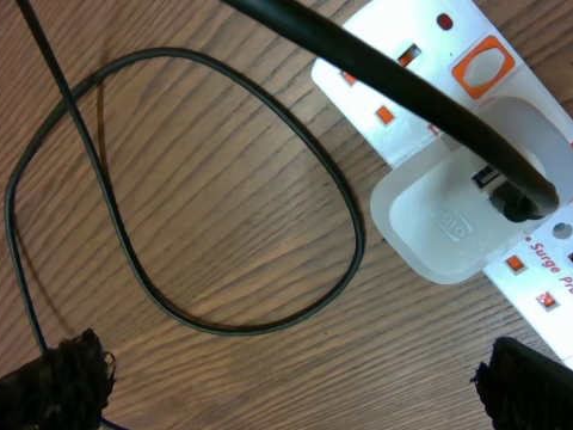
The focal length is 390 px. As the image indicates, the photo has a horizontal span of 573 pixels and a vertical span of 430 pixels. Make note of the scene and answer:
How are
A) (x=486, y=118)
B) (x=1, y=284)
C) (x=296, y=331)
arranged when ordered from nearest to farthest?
(x=486, y=118) → (x=296, y=331) → (x=1, y=284)

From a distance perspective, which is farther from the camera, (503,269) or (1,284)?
(1,284)

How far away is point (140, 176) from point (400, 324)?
0.582 feet

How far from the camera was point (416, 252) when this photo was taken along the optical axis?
14.1cm

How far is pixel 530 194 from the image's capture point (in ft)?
0.242

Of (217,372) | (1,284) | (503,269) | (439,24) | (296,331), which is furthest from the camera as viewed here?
(1,284)

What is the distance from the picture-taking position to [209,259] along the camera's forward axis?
0.799 feet

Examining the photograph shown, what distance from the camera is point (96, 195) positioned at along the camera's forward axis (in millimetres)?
254

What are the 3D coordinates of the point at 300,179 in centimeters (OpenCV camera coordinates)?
(0.8, -1.9, 20.9)

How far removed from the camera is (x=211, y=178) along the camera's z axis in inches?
8.86

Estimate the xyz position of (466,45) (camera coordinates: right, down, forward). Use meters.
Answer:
(0.070, -0.066, 0.147)

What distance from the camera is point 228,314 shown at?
0.253 metres

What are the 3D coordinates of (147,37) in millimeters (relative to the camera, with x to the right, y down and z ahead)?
(-74, -95, 210)

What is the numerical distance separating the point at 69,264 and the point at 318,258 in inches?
7.18

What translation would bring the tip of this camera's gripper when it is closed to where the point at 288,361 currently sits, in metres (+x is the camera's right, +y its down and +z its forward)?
(-0.003, 0.060, 0.156)

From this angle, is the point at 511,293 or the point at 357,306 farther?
the point at 357,306

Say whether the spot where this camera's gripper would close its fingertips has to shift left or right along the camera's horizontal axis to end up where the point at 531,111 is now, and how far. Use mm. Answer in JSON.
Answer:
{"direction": "right", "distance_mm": 74}

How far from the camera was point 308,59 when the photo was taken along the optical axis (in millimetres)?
188

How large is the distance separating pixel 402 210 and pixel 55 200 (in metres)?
0.235

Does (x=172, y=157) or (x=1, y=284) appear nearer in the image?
(x=172, y=157)

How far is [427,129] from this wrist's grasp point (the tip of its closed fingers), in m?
0.109

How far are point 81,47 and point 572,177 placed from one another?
247mm

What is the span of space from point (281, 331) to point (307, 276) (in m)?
0.044

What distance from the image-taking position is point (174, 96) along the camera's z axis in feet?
0.707

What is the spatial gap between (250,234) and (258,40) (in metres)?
0.105

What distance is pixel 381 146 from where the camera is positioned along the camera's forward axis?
0.165m

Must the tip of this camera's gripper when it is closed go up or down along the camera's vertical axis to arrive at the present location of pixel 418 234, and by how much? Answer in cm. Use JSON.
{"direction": "up", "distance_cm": 2.7}
